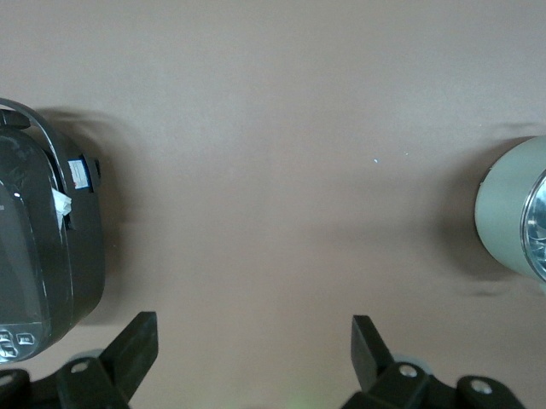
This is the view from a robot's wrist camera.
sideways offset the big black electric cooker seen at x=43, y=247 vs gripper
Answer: 30.4 centimeters to the left.
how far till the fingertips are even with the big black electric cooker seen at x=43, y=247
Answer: Roughly 27.7 centimeters ahead of the tips.
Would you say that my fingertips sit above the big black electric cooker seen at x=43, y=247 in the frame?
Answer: No.
